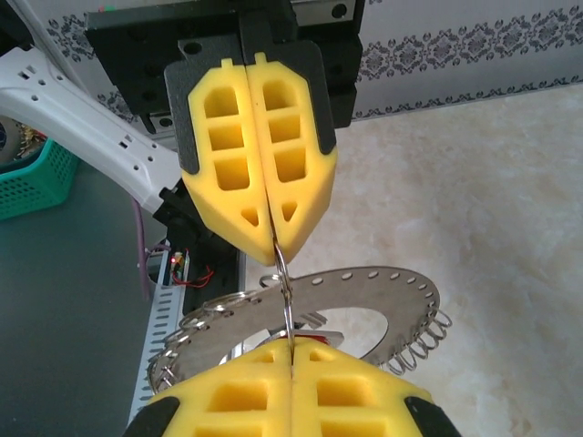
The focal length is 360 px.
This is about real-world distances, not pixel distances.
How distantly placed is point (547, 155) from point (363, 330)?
396 millimetres

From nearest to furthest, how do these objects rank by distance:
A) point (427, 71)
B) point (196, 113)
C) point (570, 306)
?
point (196, 113) → point (570, 306) → point (427, 71)

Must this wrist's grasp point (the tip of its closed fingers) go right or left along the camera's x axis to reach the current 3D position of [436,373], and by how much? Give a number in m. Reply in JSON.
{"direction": "right", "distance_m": 0.153}

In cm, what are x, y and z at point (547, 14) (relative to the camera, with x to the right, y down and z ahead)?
(43.0, -35.0, 59.6)

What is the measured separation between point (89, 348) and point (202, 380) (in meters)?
0.476

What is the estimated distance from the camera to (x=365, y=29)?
0.597 m

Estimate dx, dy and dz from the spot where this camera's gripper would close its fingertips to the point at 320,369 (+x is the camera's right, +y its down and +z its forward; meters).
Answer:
(0.005, -0.005, -0.020)

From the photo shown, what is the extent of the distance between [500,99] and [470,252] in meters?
0.338

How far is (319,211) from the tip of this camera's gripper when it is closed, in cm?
4.9

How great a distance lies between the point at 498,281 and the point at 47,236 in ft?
2.232

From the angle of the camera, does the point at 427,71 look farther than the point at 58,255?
Yes

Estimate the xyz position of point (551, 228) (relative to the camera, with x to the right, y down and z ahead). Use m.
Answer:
(0.336, 0.008, 0.458)

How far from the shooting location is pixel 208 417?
5.9 cm

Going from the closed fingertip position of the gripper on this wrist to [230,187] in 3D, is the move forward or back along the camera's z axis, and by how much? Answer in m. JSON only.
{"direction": "forward", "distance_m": 0.028}

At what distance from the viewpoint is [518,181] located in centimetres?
51.3

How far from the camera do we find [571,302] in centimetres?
39.8

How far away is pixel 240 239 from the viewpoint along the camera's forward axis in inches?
4.64

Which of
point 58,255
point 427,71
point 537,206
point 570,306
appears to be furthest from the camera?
point 427,71

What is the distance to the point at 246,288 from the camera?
477mm

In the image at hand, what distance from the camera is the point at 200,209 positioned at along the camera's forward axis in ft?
0.398

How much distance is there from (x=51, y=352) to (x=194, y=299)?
0.648 ft

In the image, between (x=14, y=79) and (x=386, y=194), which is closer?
(x=14, y=79)

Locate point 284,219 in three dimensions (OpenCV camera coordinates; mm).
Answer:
(-2, -1, 115)

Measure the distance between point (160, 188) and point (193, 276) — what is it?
15.1 cm

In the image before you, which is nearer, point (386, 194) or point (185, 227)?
point (185, 227)

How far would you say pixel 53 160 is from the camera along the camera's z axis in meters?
0.597

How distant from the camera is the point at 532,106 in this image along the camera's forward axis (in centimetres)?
60.5
